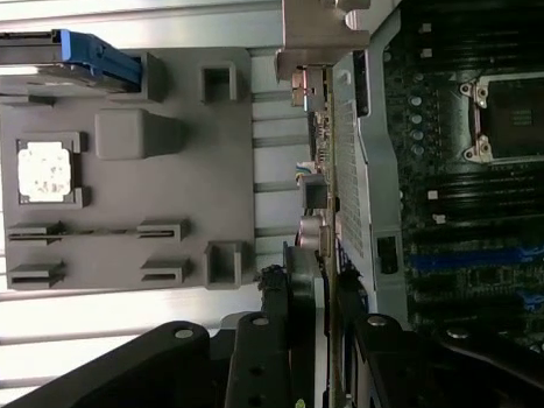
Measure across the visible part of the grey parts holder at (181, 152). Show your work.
Actual span ≈ 21.5 cm
Opposite edges: (2, 169), (252, 169)
Span in the image = 252 − 2 = 250 px
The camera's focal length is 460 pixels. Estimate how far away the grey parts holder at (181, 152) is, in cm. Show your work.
Depth = focal length × actual span / span in the image = 460 × 21.5 / 250 = 39.6 cm
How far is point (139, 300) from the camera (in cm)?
40.9
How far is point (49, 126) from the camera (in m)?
0.394
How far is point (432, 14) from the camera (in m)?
0.376
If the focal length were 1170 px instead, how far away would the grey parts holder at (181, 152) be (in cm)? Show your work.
Depth = focal length × actual span / span in the image = 1170 × 21.5 / 250 = 100.6 cm
